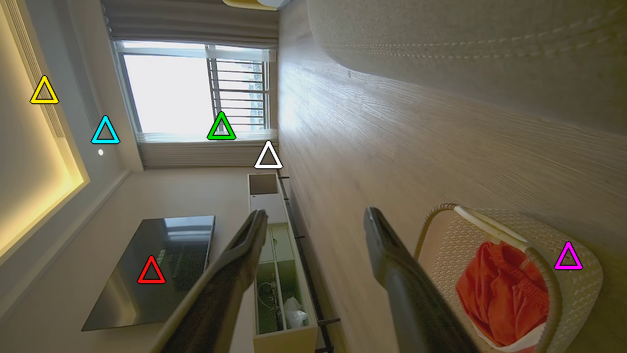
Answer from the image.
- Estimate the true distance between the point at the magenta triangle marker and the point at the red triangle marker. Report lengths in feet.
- roughly 7.4 feet
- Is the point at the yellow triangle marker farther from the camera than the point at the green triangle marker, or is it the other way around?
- the point at the green triangle marker
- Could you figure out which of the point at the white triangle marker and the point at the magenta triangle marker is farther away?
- the point at the white triangle marker
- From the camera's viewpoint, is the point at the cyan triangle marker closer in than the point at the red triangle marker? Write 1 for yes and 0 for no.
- 0
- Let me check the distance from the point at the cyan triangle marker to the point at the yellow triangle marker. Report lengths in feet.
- roughly 3.0 feet
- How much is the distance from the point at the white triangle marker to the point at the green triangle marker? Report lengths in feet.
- roughly 2.6 feet
